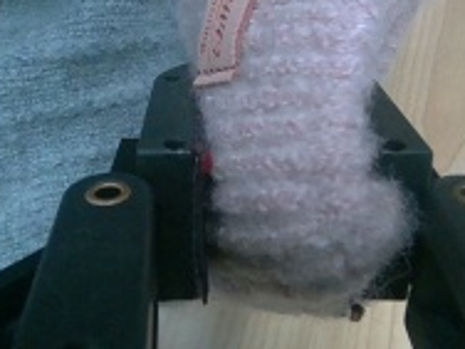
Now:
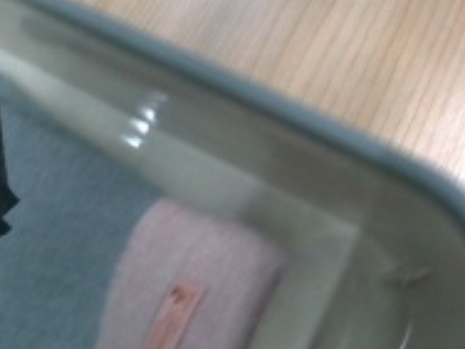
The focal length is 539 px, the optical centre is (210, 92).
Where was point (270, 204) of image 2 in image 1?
out of view
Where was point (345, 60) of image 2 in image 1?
hidden
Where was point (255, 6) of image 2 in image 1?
hidden
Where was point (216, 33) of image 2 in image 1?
hidden
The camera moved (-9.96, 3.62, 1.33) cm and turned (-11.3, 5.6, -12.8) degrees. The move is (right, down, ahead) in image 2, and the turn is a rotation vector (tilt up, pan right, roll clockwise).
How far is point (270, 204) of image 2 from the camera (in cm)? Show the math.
Same point in image 1: out of view, so can't triangulate
Depth by eye ≈ 21.3 cm
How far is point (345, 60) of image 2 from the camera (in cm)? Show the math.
Same point in image 1: hidden, so can't triangulate
Depth by eye ≈ 23.1 cm
